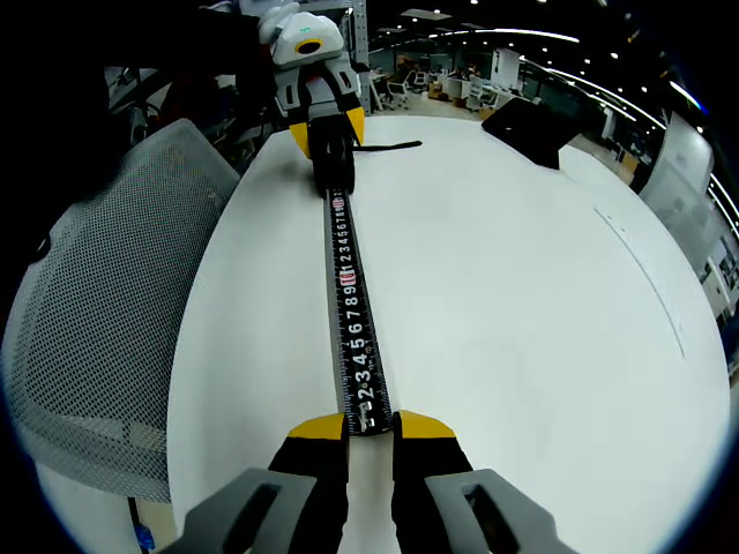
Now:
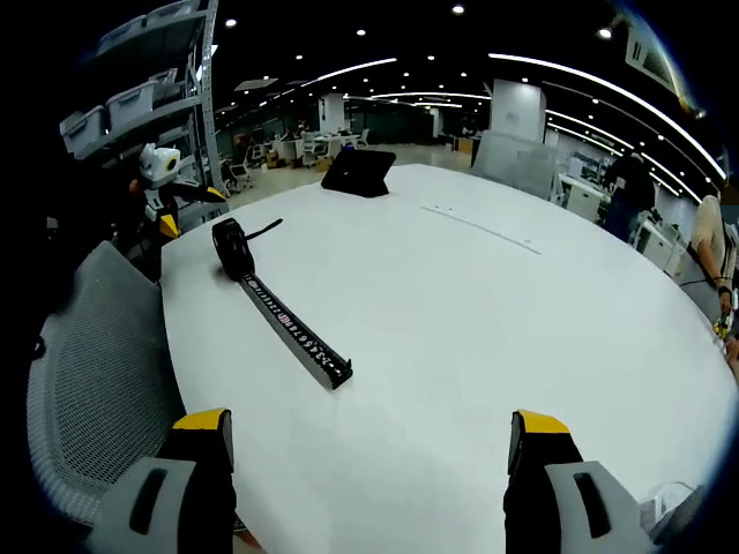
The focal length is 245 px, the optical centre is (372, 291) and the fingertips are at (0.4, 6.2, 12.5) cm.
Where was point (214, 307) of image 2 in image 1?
[283, 221]
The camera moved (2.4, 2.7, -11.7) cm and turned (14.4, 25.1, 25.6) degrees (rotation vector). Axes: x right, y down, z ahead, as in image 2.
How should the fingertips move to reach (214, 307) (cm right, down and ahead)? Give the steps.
In image 1: (283, 221)
Lens distortion: too large to triangulate
Estimated depth ≈ 27.8 cm
Right of the camera ≈ -21.1 cm
Down from the camera ≈ 2.1 cm
From the fingertips = (right, down, depth) − fingertips = (-21.1, 2.1, 27.8) − (0.4, 6.2, 12.5) = (-21.5, -4.1, 15.3) cm
Between the fingers? no
